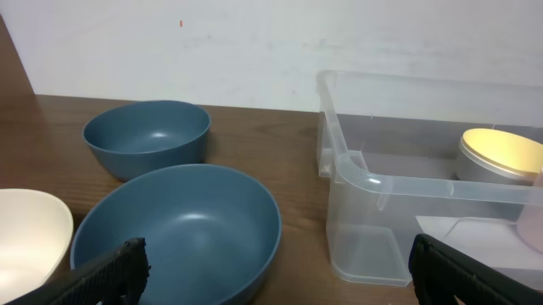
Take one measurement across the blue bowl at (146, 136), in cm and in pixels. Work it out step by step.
True size ≈ 15.6 cm
Edge pixels: (92, 151), (210, 121)
Size in the image = √((210 − 92)² + (151 − 121)²) = 122 px
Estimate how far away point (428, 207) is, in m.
0.20
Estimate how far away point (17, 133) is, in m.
0.47
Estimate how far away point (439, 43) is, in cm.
52.7
